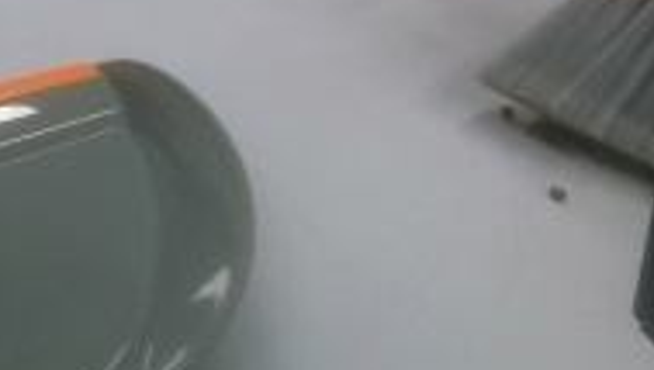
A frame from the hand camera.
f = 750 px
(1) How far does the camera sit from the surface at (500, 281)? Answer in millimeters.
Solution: 233 millimeters.
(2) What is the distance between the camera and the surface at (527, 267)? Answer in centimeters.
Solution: 24.1 centimeters.
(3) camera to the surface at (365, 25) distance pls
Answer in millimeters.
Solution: 336 millimeters.
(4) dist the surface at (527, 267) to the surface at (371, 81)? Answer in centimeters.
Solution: 10.1 centimeters.
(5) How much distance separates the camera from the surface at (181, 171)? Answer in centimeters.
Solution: 22.5 centimeters.
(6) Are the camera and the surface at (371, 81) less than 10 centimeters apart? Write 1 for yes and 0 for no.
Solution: 0
